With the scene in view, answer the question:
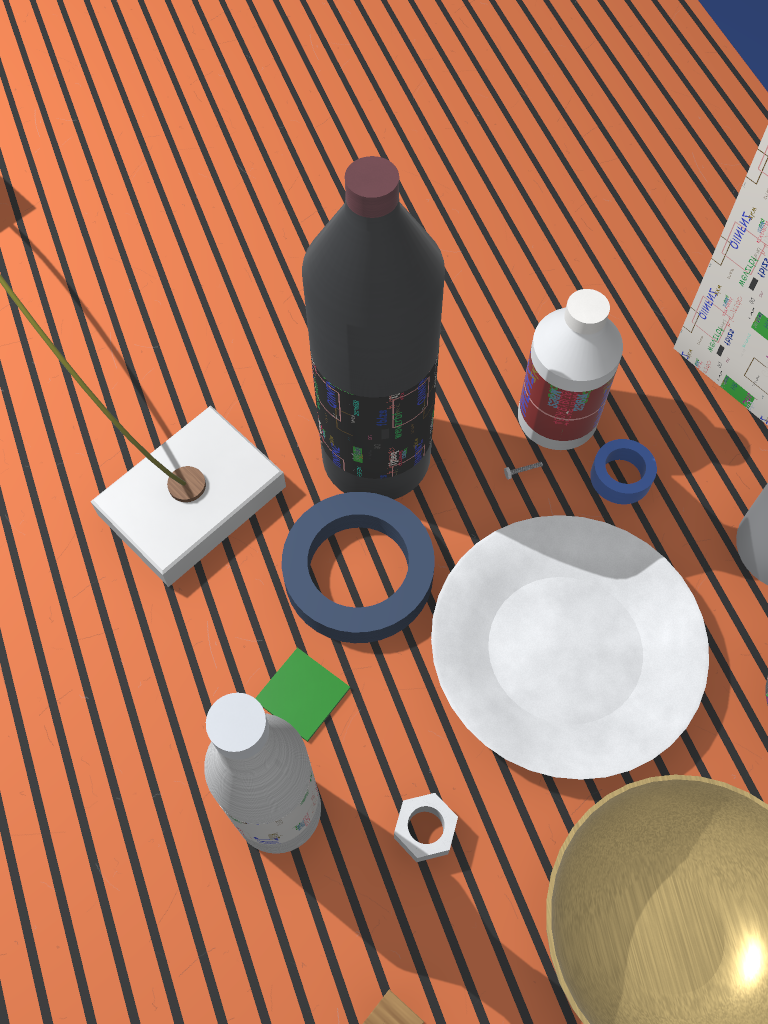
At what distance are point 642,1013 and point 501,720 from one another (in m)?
0.204

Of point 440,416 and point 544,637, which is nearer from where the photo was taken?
point 544,637

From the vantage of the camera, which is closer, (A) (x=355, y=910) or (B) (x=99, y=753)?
(A) (x=355, y=910)

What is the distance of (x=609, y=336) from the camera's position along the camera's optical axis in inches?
30.11

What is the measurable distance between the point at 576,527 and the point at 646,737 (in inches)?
6.49

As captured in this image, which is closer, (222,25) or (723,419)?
(723,419)

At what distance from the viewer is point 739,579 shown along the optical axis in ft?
2.664

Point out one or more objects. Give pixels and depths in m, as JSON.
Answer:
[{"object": "plate", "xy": [570, 647], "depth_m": 0.784}]

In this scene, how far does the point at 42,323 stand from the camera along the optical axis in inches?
36.13

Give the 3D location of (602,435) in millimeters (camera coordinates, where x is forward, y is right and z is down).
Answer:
(868, 179, -63)

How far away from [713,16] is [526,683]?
182.1 cm

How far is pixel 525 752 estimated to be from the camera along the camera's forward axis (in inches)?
28.94

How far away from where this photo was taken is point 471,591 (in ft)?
2.600

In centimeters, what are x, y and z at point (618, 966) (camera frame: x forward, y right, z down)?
(68.8, 15.2, 29.5)

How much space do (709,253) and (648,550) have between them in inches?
12.43

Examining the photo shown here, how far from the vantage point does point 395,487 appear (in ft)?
2.705

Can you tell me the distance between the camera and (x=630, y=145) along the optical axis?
1007 mm

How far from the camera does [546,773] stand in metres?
0.724
